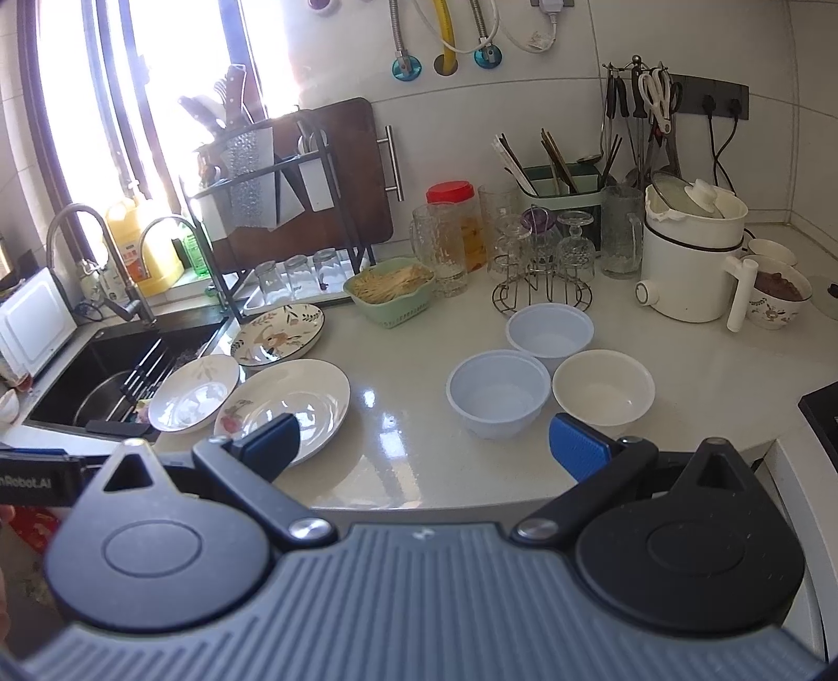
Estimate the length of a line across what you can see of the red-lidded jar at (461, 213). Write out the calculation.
Real size ≈ 16.7 cm
Edges: (443, 182), (486, 255)
Size in the image = sqrt((486 - 443)^2 + (255 - 182)^2) = 85 px
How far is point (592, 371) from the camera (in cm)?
44.0
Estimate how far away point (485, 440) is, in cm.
42.2
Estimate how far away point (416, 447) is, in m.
0.432
